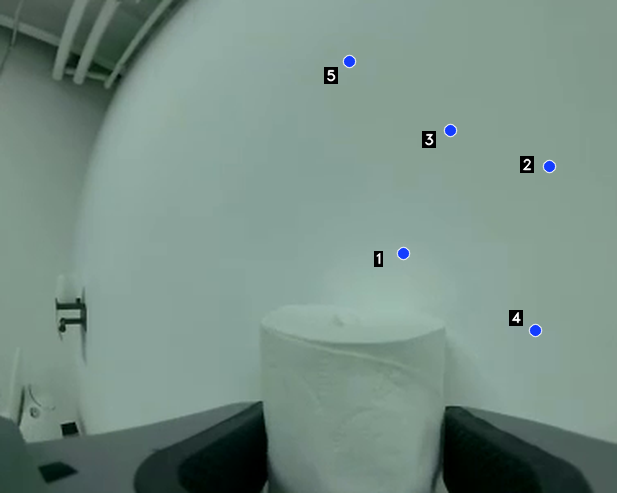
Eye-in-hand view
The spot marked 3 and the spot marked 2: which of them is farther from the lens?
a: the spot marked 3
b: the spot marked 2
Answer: a
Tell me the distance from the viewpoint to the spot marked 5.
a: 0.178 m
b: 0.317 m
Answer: a
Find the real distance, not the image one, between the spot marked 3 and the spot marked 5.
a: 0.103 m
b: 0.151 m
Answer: a
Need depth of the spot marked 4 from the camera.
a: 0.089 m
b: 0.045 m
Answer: a
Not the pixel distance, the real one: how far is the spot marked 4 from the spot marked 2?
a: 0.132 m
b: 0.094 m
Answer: b
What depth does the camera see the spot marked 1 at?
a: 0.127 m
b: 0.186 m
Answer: a
